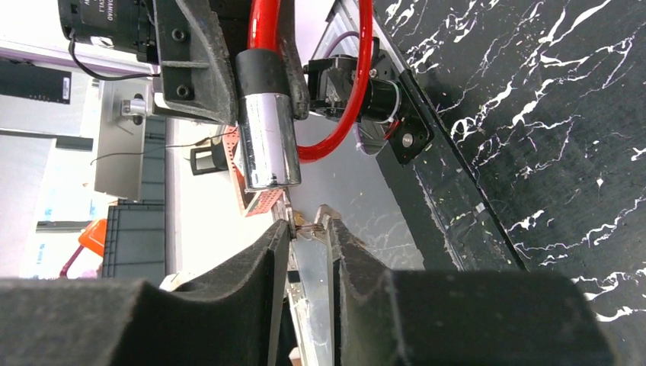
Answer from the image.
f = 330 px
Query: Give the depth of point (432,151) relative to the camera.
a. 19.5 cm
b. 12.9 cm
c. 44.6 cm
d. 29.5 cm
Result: c
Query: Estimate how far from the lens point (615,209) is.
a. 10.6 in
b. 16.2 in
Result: a
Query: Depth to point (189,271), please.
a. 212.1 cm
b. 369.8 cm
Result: a
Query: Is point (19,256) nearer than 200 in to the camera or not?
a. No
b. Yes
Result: b
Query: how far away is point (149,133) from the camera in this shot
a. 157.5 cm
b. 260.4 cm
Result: b
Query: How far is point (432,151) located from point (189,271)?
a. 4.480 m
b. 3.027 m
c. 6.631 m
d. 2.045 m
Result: d
